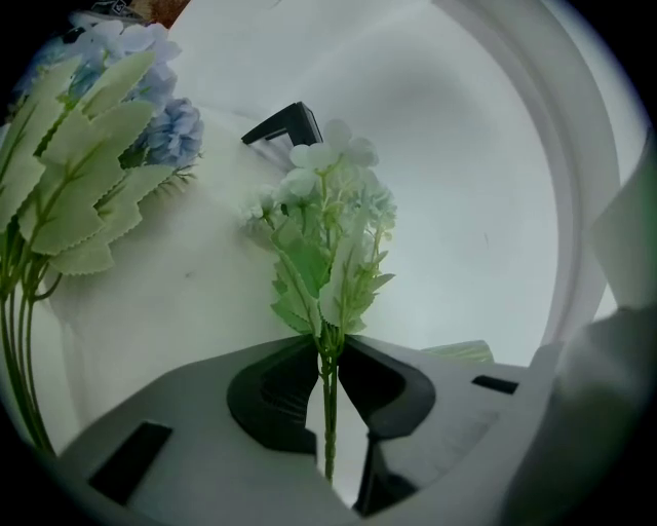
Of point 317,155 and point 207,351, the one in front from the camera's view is point 207,351.
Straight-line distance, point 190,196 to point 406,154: 14.4 inches.
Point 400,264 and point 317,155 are 14.3 inches apart.
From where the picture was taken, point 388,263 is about 15.7 inches away.
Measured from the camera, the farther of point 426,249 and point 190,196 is point 426,249.
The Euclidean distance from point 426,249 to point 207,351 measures 17.0 inches.
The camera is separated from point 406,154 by 10.5 inches.
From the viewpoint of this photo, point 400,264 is 15.3 inches away.
